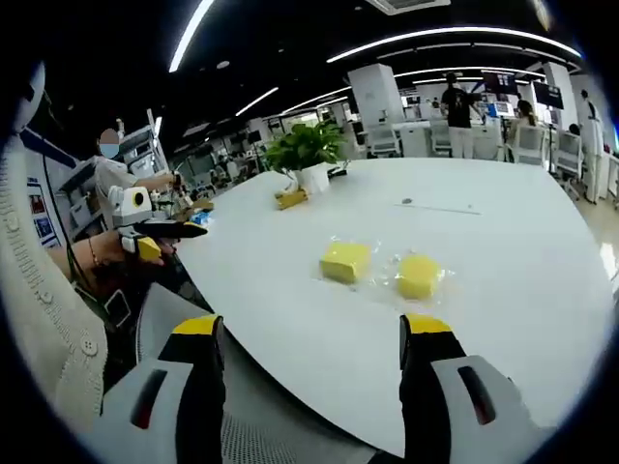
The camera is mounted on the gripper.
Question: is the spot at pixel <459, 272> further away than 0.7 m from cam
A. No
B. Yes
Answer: A

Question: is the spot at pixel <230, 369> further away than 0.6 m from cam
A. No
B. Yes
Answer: A

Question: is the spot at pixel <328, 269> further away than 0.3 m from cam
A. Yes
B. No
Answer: A

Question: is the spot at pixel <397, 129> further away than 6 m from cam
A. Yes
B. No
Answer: B

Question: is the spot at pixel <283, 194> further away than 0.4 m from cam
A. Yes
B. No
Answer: A

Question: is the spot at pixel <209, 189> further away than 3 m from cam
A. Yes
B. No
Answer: A

